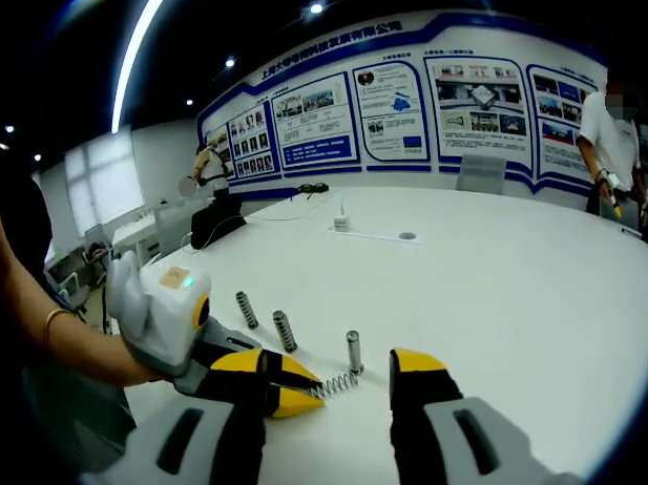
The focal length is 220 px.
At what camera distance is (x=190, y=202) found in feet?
4.861

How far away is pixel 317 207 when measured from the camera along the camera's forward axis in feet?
2.788

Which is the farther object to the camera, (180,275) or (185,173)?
(185,173)

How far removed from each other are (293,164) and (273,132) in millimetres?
567

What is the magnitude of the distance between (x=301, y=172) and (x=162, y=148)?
10.602 feet

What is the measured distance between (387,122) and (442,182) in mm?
810

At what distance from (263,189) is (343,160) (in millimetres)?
1568

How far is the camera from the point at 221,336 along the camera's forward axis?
173mm

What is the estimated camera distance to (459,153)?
1.643 meters

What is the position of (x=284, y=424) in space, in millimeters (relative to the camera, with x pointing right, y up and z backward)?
(-38, -168, -150)

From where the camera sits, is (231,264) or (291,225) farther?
(291,225)

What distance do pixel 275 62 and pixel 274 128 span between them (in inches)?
39.93

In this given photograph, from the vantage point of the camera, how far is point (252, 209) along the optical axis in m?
3.810

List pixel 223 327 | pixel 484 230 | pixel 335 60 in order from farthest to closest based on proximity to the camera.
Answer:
1. pixel 335 60
2. pixel 484 230
3. pixel 223 327

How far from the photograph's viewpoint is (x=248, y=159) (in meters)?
3.279

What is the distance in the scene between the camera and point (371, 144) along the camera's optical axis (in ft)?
6.972

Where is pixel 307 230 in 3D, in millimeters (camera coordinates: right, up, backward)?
(-48, 34, -624)

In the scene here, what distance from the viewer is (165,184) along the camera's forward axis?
139.06 inches

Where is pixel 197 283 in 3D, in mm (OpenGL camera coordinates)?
(-85, -27, -129)

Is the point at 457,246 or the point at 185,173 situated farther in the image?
the point at 185,173

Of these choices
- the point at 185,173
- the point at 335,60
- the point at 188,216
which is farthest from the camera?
the point at 185,173

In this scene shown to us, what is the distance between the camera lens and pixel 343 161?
2.398 metres

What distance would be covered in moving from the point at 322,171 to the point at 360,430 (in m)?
2.704
